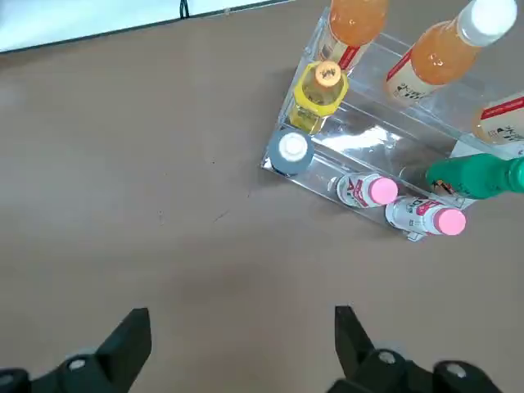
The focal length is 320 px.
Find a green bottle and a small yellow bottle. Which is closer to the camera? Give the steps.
Green bottle: at (481, 176), depth: about 41.9 cm
Small yellow bottle: at (321, 89), depth: about 35.8 cm
Comparison: 35.8 < 41.9
Answer: small yellow bottle
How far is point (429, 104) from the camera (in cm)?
45.9
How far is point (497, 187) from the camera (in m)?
0.40
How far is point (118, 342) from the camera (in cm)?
11.1
